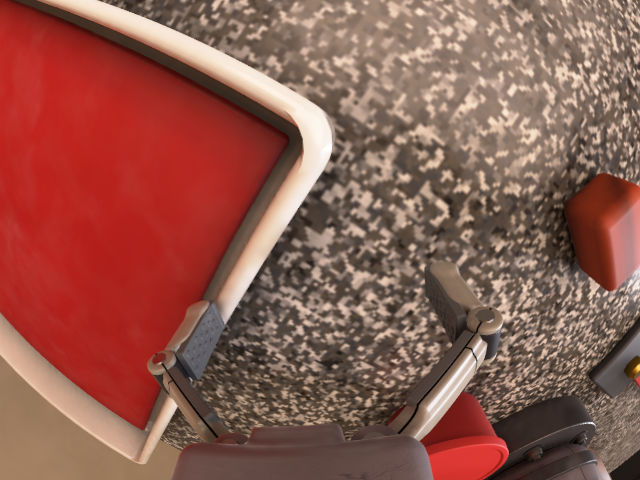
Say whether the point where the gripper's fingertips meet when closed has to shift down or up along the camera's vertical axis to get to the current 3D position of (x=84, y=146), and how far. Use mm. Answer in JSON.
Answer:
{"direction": "up", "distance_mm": 85}

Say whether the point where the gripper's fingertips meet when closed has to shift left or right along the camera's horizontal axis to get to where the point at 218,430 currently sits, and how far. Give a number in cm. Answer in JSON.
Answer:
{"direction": "left", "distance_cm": 2.7}

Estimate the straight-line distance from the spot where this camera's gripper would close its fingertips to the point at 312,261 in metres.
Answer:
0.059

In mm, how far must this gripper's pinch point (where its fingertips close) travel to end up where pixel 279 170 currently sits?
72

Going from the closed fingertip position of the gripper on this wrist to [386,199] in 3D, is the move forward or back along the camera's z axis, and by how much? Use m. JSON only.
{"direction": "forward", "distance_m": 0.039}

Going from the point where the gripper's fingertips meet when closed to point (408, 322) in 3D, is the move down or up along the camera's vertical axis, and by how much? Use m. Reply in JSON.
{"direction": "down", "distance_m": 0.033}

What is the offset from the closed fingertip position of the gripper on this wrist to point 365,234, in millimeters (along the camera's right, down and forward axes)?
(28, -28, 49)

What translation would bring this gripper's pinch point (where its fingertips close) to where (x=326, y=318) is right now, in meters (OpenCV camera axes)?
(0.005, 0.029, 0.074)

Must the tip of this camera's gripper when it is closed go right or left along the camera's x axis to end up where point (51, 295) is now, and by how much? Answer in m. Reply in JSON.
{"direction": "left", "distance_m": 0.251}

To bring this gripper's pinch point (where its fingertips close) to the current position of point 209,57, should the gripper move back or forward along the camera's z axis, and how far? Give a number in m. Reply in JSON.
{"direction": "back", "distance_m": 0.038}

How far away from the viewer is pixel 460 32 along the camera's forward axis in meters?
0.125

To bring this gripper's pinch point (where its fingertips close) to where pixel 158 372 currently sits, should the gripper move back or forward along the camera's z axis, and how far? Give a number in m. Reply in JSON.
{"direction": "back", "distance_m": 0.039}

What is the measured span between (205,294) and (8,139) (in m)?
0.224

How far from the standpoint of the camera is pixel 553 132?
0.458 feet

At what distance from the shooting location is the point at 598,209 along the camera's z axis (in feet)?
0.404

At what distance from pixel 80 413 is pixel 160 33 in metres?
0.407

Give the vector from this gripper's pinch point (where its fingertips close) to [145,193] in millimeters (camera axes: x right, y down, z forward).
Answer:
(-101, -52, 27)

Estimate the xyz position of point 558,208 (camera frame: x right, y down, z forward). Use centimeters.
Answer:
(16.1, -2.1, 15.8)

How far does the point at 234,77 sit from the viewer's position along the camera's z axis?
9.2 centimetres

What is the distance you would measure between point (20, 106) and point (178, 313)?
21.2 centimetres
